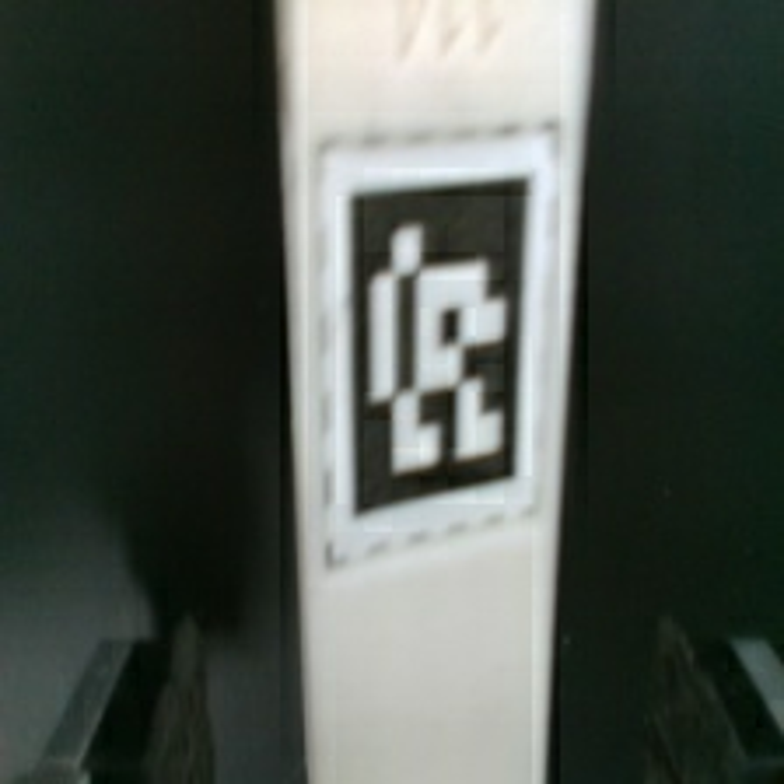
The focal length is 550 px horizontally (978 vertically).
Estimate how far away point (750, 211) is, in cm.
10.2
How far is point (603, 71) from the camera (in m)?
0.090
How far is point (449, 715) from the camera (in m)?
0.069
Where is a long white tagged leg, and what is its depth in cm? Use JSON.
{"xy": [435, 148], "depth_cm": 5.6}
